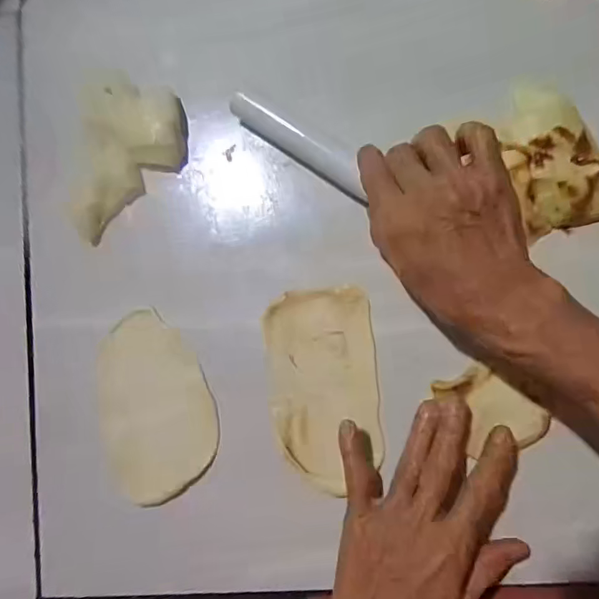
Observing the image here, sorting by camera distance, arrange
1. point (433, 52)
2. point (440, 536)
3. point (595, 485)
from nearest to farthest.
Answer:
point (440, 536) < point (595, 485) < point (433, 52)

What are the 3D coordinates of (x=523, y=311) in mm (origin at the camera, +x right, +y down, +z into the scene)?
(124, 7, 269)

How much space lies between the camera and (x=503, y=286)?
0.897 feet

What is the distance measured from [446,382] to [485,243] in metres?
0.112

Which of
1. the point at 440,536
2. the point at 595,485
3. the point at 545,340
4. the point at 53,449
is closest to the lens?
the point at 545,340

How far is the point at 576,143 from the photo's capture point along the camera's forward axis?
339 mm

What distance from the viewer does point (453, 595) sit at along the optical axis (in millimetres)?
286

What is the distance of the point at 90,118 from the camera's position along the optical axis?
38.2 cm

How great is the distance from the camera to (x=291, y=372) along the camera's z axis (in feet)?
1.202

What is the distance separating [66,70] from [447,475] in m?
0.440

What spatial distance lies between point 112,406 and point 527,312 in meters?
0.304

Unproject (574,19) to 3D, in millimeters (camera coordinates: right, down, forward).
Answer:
(223, -228, 393)

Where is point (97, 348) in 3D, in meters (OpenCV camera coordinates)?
(-0.155, 0.038, 0.376)

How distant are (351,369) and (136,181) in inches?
9.01

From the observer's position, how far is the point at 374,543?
30.5 centimetres

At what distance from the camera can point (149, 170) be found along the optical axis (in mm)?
392

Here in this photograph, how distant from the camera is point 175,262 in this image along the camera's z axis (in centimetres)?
40.5

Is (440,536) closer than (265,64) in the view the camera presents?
Yes

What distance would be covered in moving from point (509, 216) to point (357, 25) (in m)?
0.301

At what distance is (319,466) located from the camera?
357 mm

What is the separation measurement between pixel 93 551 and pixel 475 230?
382 mm

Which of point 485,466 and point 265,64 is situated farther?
point 265,64

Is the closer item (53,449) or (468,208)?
(468,208)
